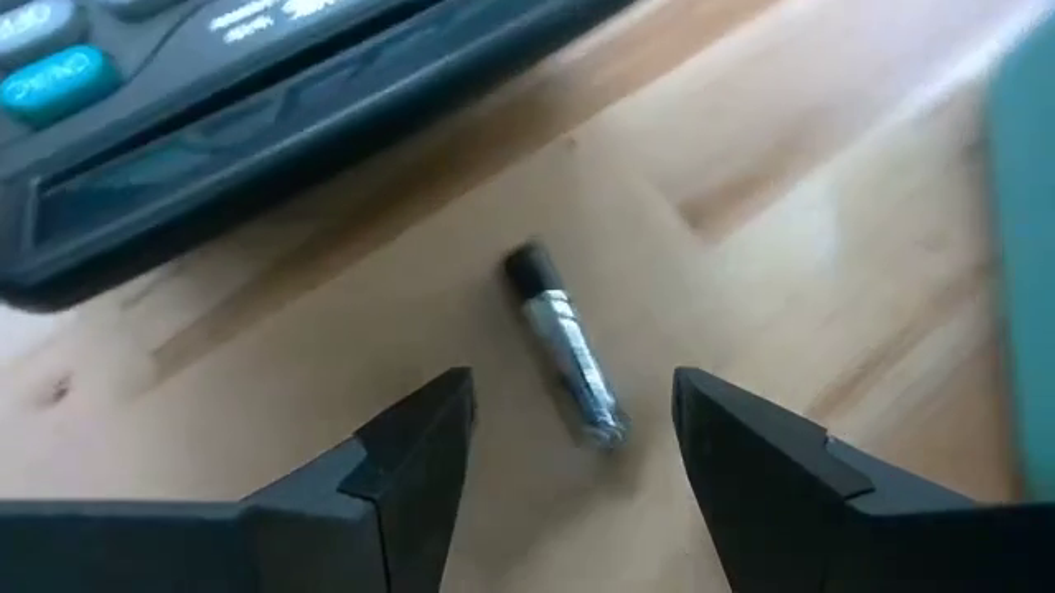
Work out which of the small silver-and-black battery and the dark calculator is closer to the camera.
dark calculator
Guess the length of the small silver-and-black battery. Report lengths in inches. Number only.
1.8
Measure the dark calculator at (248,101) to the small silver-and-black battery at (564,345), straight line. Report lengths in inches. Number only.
2.8
